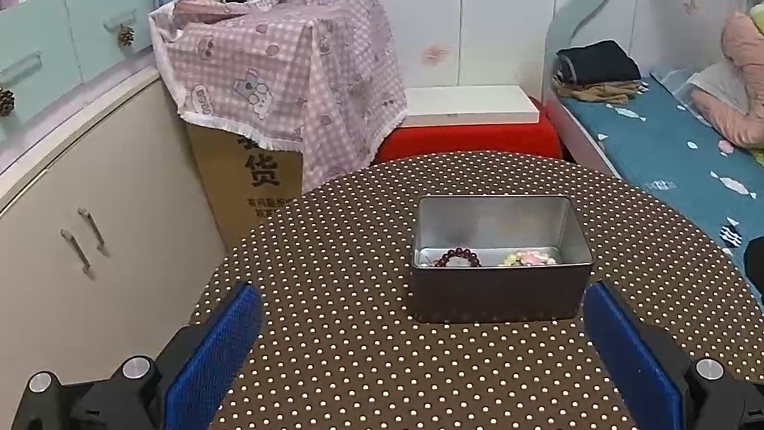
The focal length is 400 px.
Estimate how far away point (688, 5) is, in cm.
151.5
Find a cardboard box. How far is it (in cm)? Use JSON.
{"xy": [248, 180], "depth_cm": 110.3}
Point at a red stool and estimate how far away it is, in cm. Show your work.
Position in the image: (537, 139)
Edge pixels: (392, 132), (555, 128)
Span in pixels = sqrt((555 - 392)^2 + (132 - 128)^2) = 163 px
Physical span: about 61.7 cm
Distance = focal length * physical span / span in pixels = 400 * 61.7 / 163 = 151.4 cm
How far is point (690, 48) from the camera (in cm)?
161.9
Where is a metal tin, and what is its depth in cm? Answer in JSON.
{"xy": [501, 225], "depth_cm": 38.8}
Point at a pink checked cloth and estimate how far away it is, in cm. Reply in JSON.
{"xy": [295, 66], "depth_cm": 88.8}
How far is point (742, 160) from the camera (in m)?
1.099
